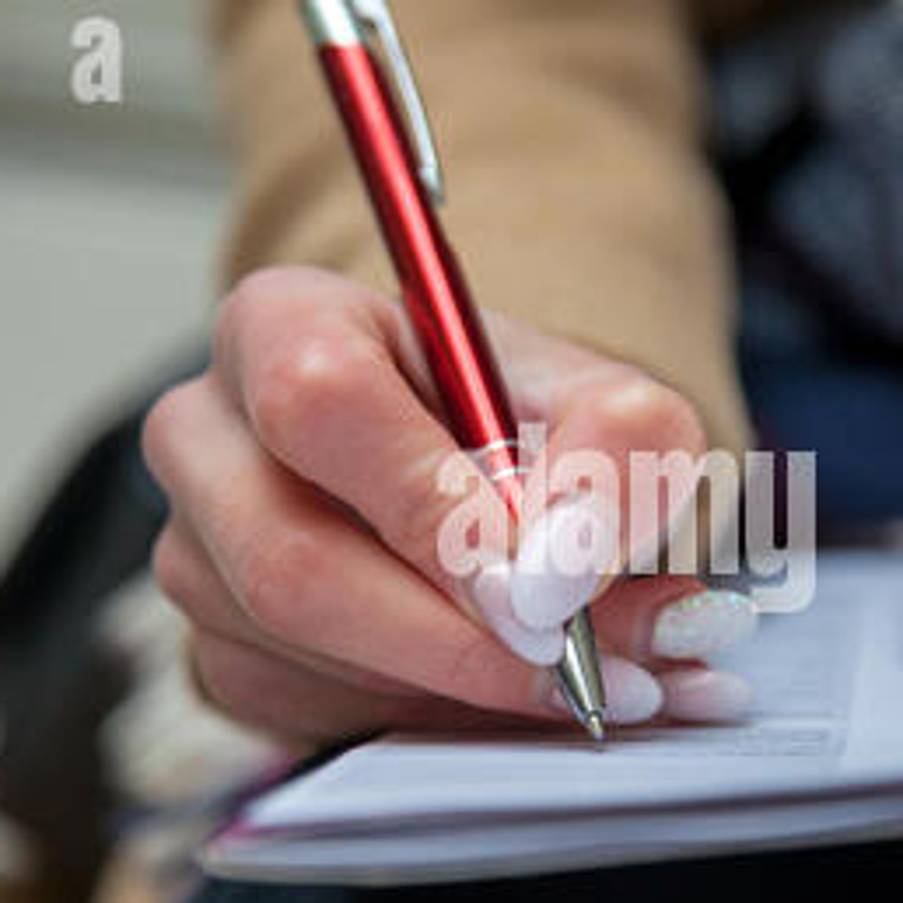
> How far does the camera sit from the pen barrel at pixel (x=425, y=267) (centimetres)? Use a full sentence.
The pen barrel at pixel (x=425, y=267) is at a depth of 33.1 centimetres.
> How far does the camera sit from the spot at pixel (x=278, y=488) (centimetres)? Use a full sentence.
The spot at pixel (x=278, y=488) is at a depth of 32.1 centimetres.
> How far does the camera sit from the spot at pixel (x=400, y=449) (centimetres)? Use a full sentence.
The spot at pixel (x=400, y=449) is at a depth of 30.8 centimetres.
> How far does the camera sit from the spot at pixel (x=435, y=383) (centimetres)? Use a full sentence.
The spot at pixel (x=435, y=383) is at a depth of 32.2 centimetres.
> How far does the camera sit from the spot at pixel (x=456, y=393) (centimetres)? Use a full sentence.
The spot at pixel (x=456, y=393) is at a depth of 32.0 centimetres.
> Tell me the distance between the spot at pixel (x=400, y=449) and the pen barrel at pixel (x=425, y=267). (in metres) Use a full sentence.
Between the spot at pixel (x=400, y=449) and the pen barrel at pixel (x=425, y=267), the distance is 0.034 metres.
